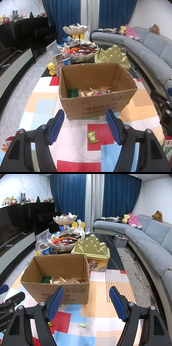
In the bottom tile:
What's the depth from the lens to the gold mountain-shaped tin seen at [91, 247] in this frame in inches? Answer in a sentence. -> The distance between the lens and the gold mountain-shaped tin seen at [91, 247] is 16.1 inches.
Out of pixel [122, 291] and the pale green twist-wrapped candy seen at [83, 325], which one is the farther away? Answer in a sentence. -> From the camera's viewpoint, the farther of pixel [122, 291] and the pale green twist-wrapped candy seen at [83, 325] is pixel [122, 291].
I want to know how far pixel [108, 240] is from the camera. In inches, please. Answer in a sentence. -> Pixel [108, 240] is at a depth of 34.3 inches.
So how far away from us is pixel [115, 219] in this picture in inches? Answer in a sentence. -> The scene depth at pixel [115, 219] is 73.3 inches.
